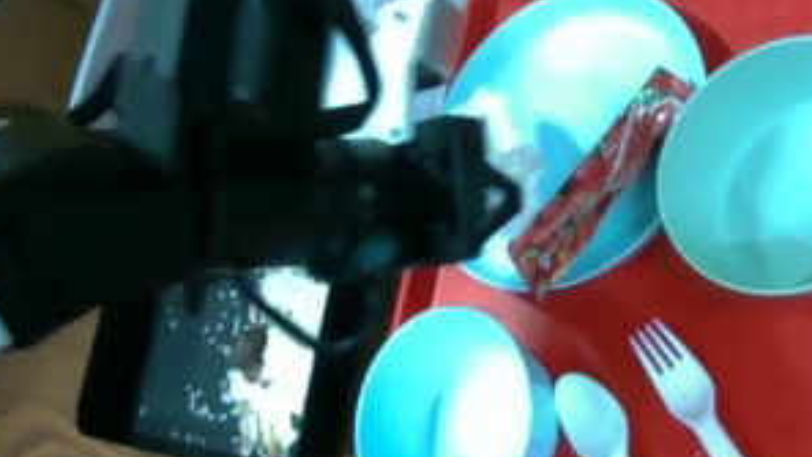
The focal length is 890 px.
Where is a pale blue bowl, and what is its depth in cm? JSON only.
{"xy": [796, 157], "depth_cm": 43.0}
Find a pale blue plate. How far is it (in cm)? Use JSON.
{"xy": [578, 47], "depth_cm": 53.1}
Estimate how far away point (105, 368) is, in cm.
70.5
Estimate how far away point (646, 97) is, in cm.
47.7
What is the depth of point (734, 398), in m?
0.421
